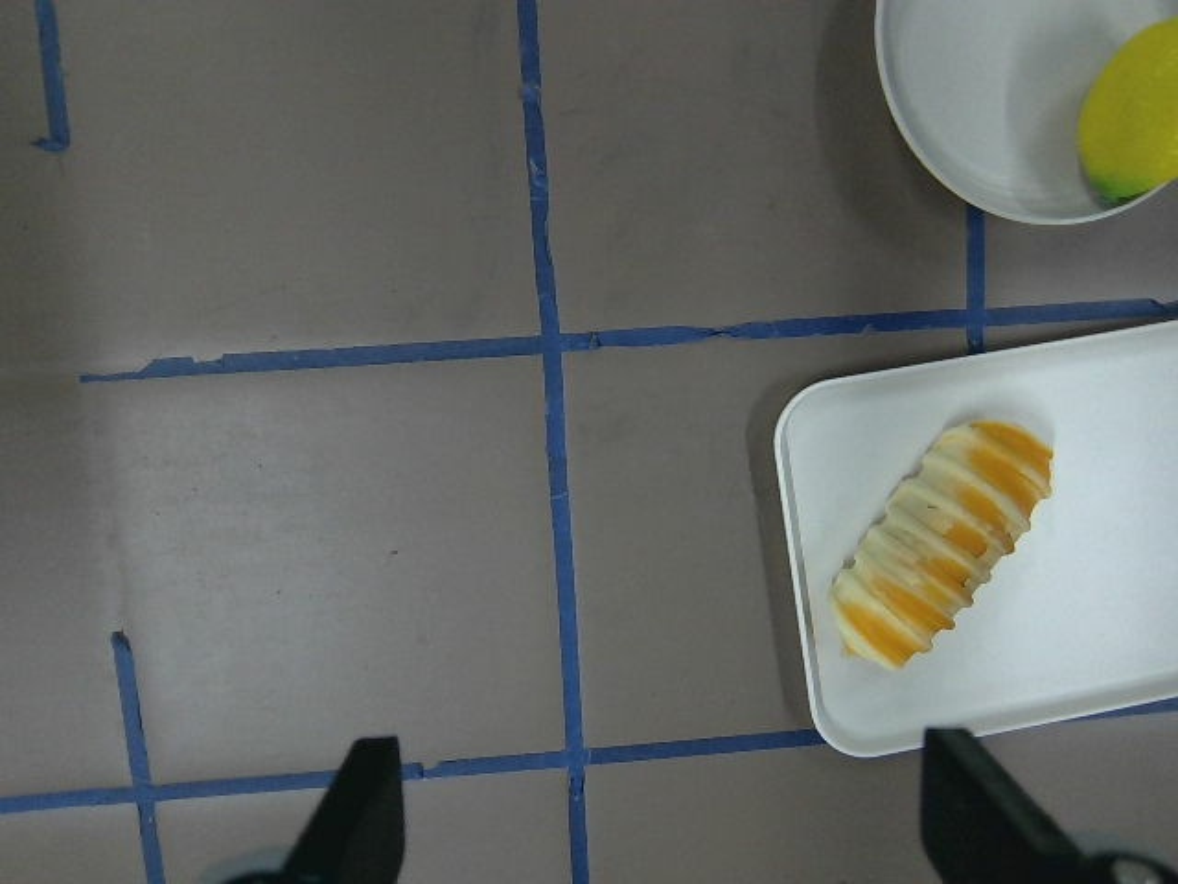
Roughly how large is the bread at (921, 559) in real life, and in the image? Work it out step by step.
Real size ~ 14.7 cm
Edge pixels: (851, 650), (1024, 430)
Size in pixels = sqrt((1024 - 851)**2 + (650 - 430)**2) = 280 px
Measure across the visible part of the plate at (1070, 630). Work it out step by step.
Real size ~ 22.1 cm
Edge pixels: (967, 358), (1030, 725)
Size in pixels = sqrt((1030 - 967)**2 + (725 - 358)**2) = 372 px
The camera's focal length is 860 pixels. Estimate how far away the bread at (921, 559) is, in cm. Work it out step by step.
Distance from the camera = focal length * real size / size in pixels = 860 * 14.7 / 280 = 45.1 cm
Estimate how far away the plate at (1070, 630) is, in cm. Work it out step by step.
Distance from the camera = focal length * real size / size in pixels = 860 * 22.1 / 372 = 51.1 cm
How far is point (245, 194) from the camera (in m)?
0.445
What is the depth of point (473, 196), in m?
0.451
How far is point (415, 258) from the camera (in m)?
0.454
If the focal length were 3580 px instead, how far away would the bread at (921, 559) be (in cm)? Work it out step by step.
Distance from the camera = focal length * real size / size in pixels = 3580 * 14.7 / 280 = 187.9 cm
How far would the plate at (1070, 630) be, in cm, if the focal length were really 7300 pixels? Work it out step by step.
Distance from the camera = focal length * real size / size in pixels = 7300 * 22.1 / 372 = 433.7 cm
